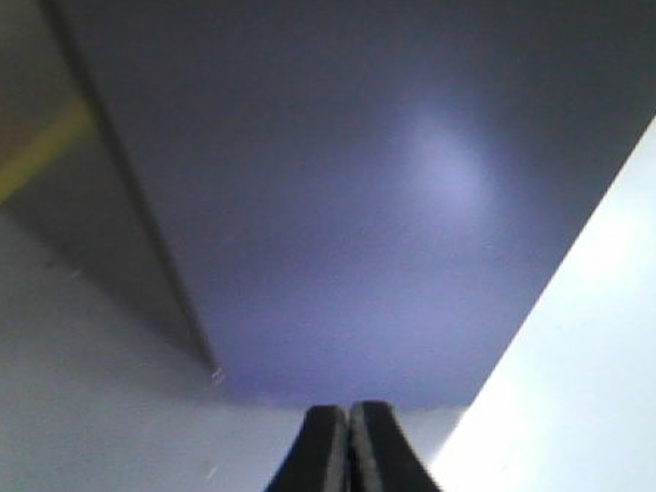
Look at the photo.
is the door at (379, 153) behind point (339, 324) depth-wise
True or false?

False.

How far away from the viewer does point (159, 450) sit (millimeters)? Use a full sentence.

The distance between the lens and point (159, 450) is 1093 millimeters.

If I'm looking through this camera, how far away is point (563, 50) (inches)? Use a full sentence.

The camera is separated from point (563, 50) by 16.0 inches.

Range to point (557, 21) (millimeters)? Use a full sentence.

The camera sees point (557, 21) at a depth of 387 millimeters.

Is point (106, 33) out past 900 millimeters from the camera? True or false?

False.

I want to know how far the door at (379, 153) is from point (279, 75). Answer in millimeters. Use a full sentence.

Going straight from the door at (379, 153) to point (279, 75) covers 96 millimeters.

